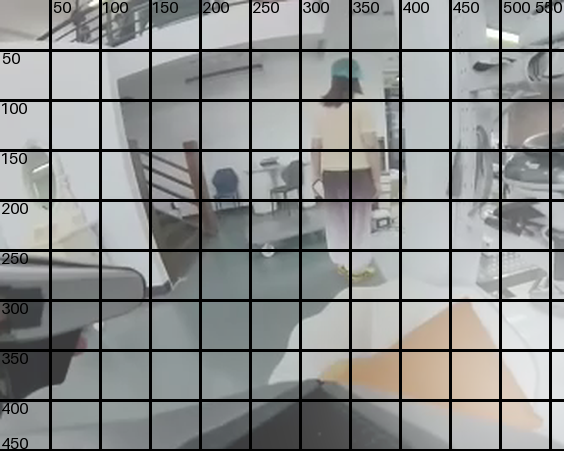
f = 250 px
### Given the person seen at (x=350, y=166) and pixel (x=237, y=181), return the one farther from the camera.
pixel (x=237, y=181)

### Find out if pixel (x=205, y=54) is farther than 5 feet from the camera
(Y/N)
Y

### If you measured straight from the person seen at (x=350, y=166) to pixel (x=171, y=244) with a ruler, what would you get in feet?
7.1

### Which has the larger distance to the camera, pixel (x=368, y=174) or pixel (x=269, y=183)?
pixel (x=269, y=183)

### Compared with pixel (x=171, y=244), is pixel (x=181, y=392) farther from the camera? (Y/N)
N

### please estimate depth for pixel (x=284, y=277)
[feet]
6.7

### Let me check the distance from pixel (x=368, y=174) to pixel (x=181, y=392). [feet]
5.2

